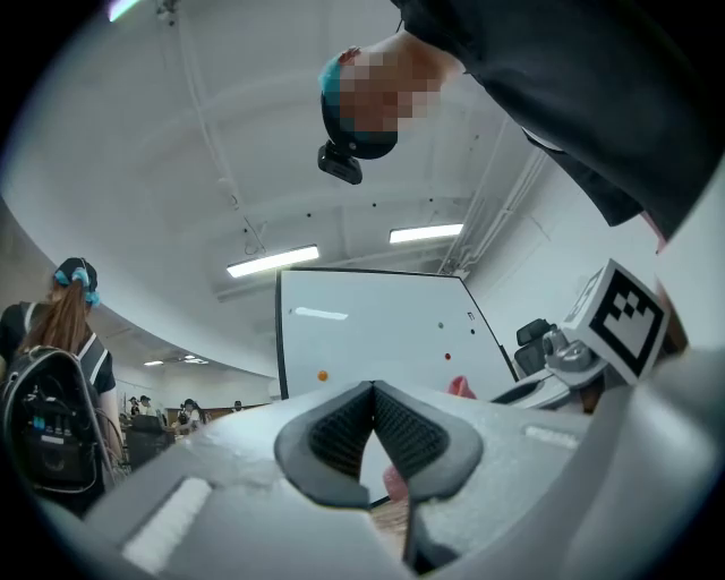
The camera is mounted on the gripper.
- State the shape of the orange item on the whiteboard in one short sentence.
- The orange item is round.
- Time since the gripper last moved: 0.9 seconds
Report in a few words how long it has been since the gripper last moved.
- 0.9 seconds
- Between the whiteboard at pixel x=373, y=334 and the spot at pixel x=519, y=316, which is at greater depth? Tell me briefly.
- The spot at pixel x=519, y=316.
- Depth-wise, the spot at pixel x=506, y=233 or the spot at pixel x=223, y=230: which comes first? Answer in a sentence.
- The spot at pixel x=223, y=230 is the nearer one.
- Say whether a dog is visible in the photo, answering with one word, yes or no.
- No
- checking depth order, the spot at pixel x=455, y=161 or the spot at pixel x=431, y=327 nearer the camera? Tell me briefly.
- The spot at pixel x=431, y=327, I think.
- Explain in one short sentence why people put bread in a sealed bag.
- A sealed bag keeps bread from drying out and going stale quickly.
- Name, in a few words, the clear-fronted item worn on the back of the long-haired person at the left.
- A backpack.
